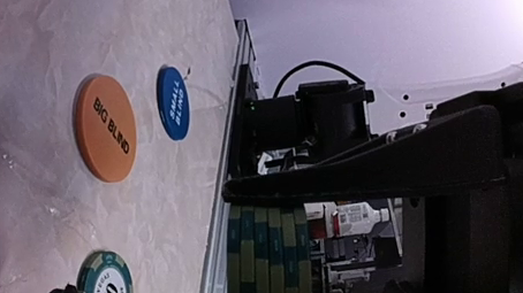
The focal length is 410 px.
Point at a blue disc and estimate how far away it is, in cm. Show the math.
Pixel: (173, 103)
Opposite edges: (170, 68), (176, 139)
Size in the image = sqrt((176 - 170)^2 + (139 - 68)^2) = 71 px
True size: about 4.7 cm
Distance from the camera = focal length * true size / size in the image = 410 * 4.7 / 71 = 27.1 cm
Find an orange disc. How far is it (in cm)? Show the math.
Pixel: (104, 114)
Opposite edges: (100, 76), (111, 182)
Size in the image = sqrt((111 - 100)^2 + (182 - 76)^2) = 107 px
True size: about 4.7 cm
Distance from the camera = focal length * true size / size in the image = 410 * 4.7 / 107 = 18.0 cm
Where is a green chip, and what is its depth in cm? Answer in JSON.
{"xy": [104, 278], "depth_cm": 15.2}
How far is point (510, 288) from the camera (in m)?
0.084
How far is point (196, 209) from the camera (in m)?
0.289
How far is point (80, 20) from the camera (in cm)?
17.0
